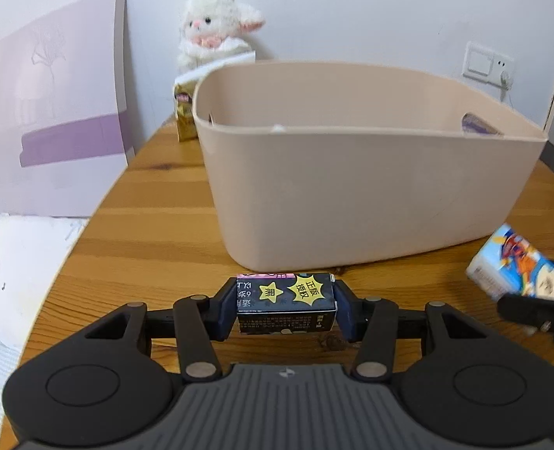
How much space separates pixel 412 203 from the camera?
170 millimetres

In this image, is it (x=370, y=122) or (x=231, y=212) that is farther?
(x=370, y=122)

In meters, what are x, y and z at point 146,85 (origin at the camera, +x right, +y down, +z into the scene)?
(-0.306, -0.320, 0.569)

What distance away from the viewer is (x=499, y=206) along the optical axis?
0.20m

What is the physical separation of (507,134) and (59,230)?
3.019ft

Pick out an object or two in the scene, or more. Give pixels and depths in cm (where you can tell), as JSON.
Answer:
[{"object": "beige plastic bin", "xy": [365, 190], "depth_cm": 15.8}, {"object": "white plush lamb", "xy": [215, 27], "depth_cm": 41.4}, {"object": "small black box", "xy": [285, 302], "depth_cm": 12.7}, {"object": "pink board", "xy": [50, 89]}, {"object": "tissue pack", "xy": [515, 266], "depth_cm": 13.6}, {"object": "wooden table", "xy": [131, 256], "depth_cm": 23.4}]

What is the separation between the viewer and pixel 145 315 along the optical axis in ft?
0.29

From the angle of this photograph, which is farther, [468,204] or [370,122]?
[370,122]

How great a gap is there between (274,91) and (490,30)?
2.092 ft

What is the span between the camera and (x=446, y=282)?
8.12 inches

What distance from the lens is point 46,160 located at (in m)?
0.56

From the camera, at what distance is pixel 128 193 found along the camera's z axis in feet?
1.00

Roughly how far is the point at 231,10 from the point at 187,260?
17.48 inches

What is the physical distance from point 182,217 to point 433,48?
64.4cm

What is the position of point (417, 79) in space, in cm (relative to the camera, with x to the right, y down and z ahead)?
(17.8, -18.5, 30.5)

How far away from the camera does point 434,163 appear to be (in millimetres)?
147

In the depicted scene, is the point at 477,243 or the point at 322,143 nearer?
the point at 322,143

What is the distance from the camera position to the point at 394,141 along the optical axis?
135 mm
